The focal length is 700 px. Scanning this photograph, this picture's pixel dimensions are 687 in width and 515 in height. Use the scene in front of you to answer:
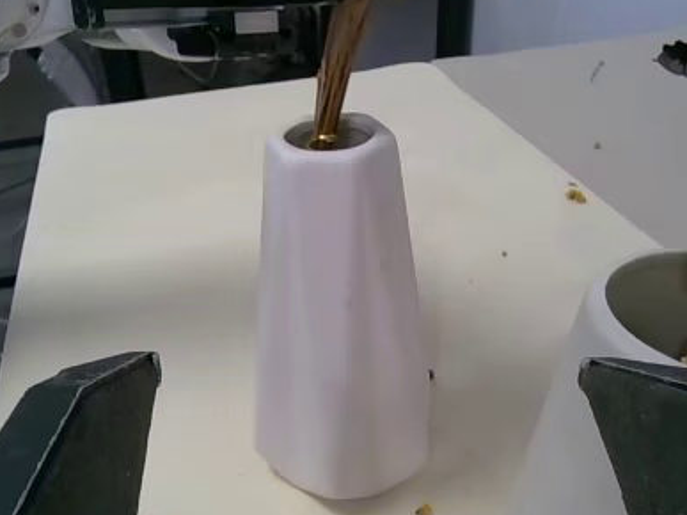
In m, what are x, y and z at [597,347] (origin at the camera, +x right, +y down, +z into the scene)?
(0.061, 0.022, 0.168)

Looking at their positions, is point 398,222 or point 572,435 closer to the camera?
point 572,435

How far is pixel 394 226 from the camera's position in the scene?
0.25 metres

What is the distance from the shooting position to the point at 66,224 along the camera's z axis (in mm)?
498

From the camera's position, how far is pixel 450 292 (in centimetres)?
41.2

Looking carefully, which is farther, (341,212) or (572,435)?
(341,212)

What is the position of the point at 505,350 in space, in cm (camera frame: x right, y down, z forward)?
(8.4, 4.9, 36.5)

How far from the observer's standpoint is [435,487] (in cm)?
29.3

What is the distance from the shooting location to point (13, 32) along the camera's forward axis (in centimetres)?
30.3

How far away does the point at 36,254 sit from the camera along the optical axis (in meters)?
0.46

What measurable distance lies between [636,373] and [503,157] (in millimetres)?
504

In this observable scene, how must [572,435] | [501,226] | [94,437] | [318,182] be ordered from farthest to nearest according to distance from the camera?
[501,226] → [318,182] → [572,435] → [94,437]

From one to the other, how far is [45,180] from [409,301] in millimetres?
409

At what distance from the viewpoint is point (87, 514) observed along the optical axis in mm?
70

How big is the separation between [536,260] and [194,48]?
269mm

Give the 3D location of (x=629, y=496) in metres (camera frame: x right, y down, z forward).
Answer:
(0.037, 0.031, 0.090)

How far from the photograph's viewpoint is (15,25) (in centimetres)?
30.0

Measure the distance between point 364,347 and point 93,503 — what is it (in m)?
0.18

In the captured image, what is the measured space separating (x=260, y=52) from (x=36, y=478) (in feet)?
0.73

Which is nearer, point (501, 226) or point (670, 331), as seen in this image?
point (670, 331)

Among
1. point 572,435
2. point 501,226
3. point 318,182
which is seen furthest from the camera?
point 501,226

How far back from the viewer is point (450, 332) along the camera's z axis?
0.38 meters

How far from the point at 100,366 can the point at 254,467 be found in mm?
229
